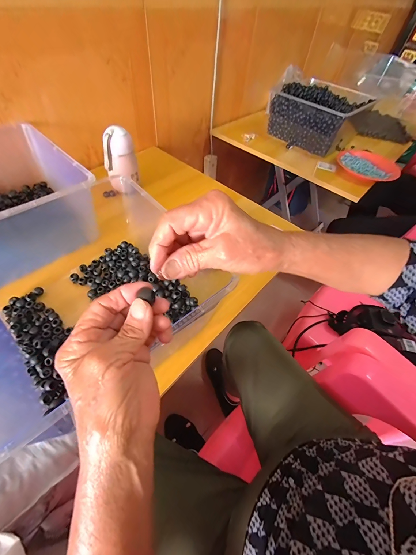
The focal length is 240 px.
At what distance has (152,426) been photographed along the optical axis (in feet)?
0.593

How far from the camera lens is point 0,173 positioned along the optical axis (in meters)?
0.554

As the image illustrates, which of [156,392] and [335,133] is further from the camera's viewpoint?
[335,133]

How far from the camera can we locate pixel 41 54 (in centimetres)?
49.7

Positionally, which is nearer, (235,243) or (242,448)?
(235,243)

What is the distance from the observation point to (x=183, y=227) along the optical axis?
193 mm

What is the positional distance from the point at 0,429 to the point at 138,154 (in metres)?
0.751

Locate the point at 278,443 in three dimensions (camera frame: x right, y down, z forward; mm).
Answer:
(116, 272, 395)

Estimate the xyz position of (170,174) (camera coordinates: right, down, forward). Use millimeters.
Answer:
(-118, -323, 754)

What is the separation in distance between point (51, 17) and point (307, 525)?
0.882 m

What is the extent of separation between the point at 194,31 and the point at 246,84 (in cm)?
41.3

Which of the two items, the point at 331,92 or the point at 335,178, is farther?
the point at 331,92

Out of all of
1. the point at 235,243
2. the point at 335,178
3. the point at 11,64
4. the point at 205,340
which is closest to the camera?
the point at 235,243

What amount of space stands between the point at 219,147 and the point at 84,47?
805 millimetres

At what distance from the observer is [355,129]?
1.011 m

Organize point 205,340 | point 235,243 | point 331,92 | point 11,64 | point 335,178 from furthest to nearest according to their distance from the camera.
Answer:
1. point 331,92
2. point 335,178
3. point 11,64
4. point 205,340
5. point 235,243

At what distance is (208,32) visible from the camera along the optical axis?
68.8cm

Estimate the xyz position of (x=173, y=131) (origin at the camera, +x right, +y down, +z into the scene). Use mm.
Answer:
(-122, -516, 852)

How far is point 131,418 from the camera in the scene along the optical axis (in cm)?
16.5

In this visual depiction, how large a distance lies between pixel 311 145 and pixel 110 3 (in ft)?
2.224

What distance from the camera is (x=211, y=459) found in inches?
18.26

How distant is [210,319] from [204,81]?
805 millimetres

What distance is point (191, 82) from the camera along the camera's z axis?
0.775 m
